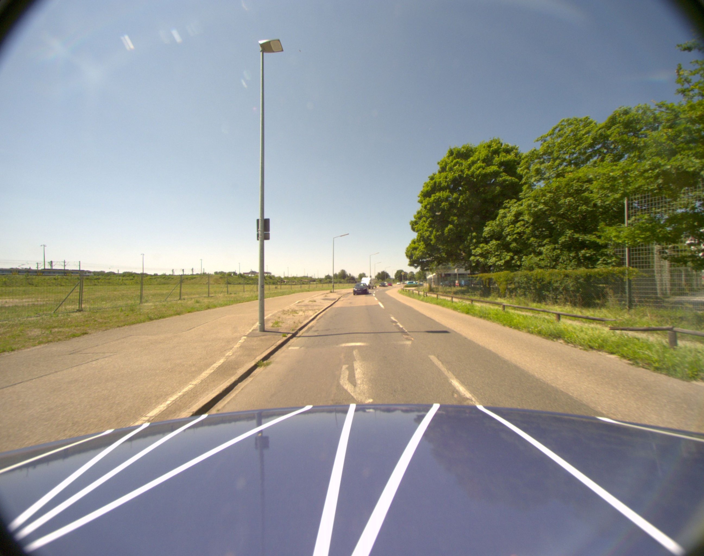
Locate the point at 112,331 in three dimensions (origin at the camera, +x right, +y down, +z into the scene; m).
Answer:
(-7.41, 1.57, 7.60)

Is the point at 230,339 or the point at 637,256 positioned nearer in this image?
the point at 230,339

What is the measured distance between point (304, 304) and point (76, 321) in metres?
11.2

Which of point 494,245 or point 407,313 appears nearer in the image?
point 407,313

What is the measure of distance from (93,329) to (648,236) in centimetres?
1866

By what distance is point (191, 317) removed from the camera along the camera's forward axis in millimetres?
10541

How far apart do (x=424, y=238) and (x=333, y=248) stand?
52.7ft

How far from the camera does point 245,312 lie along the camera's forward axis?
1259cm

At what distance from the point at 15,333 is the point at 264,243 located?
8.07 meters

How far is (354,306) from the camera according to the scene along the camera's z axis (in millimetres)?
16718

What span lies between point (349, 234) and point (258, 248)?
30914 millimetres

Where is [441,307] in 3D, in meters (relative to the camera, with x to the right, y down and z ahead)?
(4.95, 1.54, 13.94)

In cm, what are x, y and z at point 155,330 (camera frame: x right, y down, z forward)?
(-640, 159, 798)

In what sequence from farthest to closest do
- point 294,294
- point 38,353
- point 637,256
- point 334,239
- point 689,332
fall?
point 334,239 → point 294,294 → point 637,256 → point 689,332 → point 38,353

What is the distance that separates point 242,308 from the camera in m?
14.2

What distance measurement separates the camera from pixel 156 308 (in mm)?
13279

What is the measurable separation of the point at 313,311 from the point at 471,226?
18.5 metres

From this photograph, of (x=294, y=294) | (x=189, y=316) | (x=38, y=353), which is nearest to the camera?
(x=38, y=353)

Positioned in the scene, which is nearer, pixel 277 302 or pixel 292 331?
pixel 292 331

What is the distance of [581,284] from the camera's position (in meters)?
14.8

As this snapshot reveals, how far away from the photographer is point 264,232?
7.42 meters

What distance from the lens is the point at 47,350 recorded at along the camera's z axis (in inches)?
226

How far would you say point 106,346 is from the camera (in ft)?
20.0
